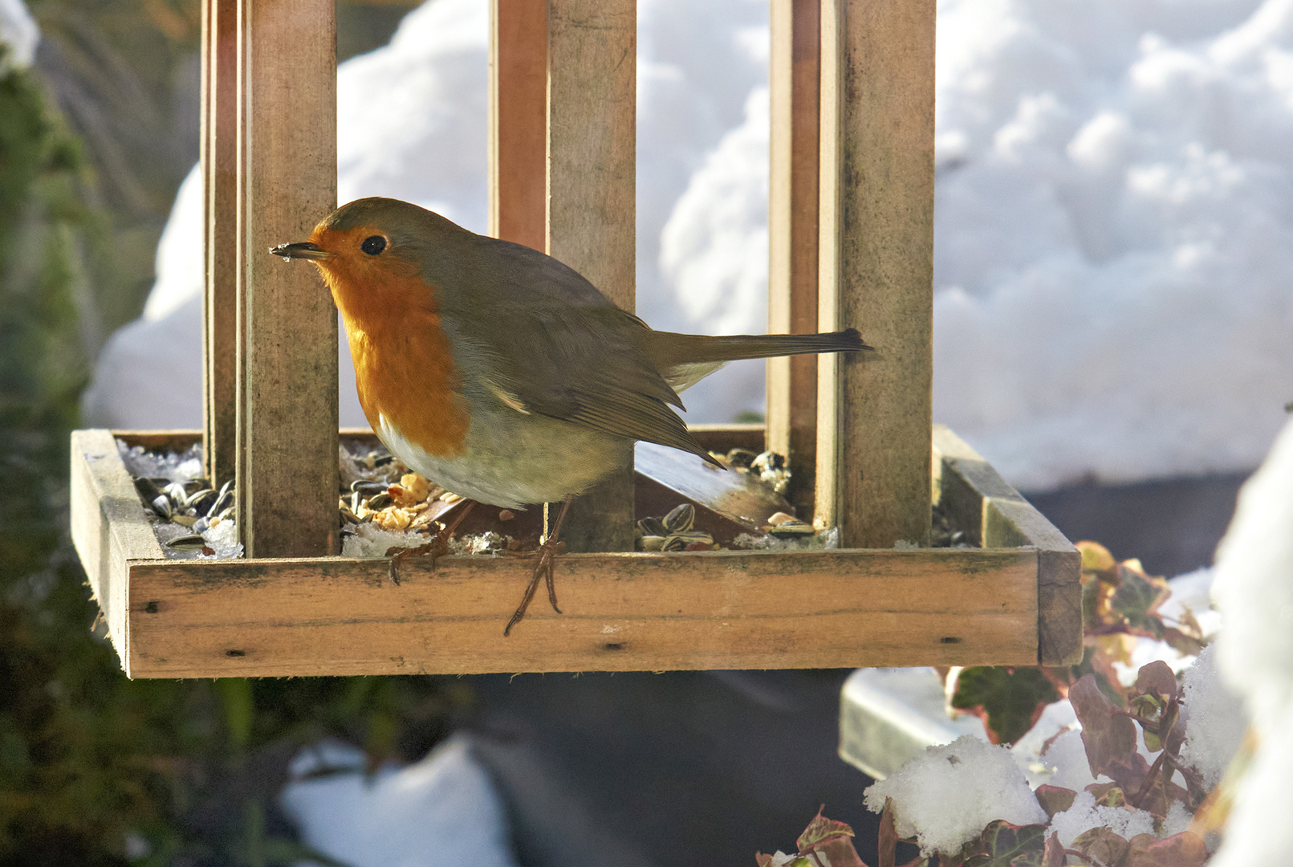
(1) Judging from the image, how far is the european robin located at column 508, row 359 from the feeder's wooden platform located at column 591, row 598? Tell me briefly.
Solution: approx 58mm
(2) What depth would a depth sensor at the camera report for the feeder's wooden platform? Tell me briefly.
Solution: Maybe 424mm.
(3) Work out how far the european robin is from the camera's viewpoint. Answer in a sentence.
Solution: I'd say 422mm.
(4) From the camera, how far is the point at column 367, row 291? Answer in a sentence.
Solution: The camera is 424mm from the point at column 367, row 291.
(5) i need the depth for the point at column 338, row 578
Tell me briefly.
Solution: Maybe 416mm.
(6) So how far is the point at column 367, row 291 from the point at column 338, row 578? Answer in a sentence.
Solution: I get 66mm.
